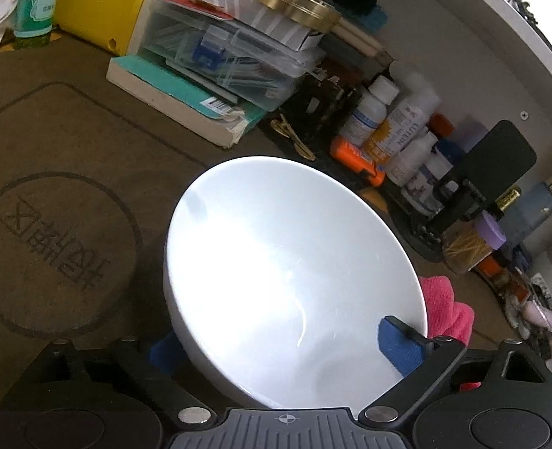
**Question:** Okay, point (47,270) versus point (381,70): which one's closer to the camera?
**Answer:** point (47,270)

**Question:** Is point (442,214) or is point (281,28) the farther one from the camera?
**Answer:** point (442,214)

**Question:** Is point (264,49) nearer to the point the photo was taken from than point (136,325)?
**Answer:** no

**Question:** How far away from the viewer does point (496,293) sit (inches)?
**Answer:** 14.3

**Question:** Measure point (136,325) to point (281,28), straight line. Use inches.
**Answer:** 9.9

